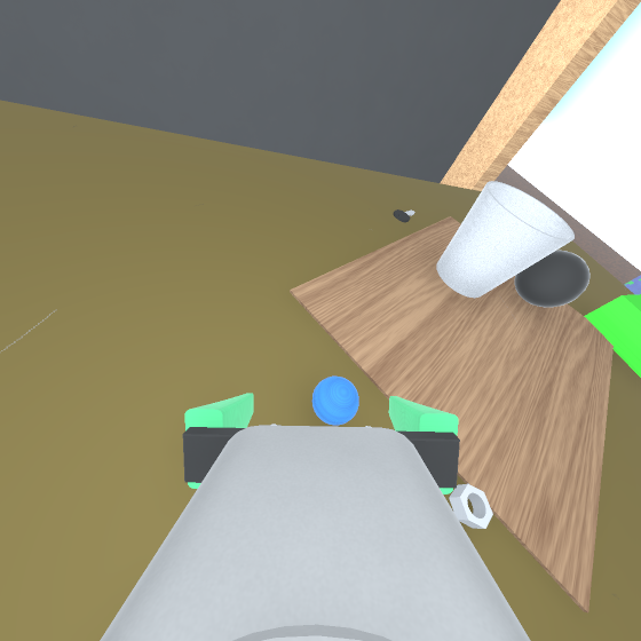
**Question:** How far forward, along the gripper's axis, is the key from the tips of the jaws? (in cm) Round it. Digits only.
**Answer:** 24

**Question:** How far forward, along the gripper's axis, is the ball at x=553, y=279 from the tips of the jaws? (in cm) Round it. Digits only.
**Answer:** 15

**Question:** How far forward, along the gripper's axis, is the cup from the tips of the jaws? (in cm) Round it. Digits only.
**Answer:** 10

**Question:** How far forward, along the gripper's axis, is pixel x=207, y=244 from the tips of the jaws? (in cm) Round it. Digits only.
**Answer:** 9

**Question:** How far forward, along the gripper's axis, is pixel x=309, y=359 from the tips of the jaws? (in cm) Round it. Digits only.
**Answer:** 5

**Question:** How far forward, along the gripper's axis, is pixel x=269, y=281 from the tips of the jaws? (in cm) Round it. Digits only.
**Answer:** 9

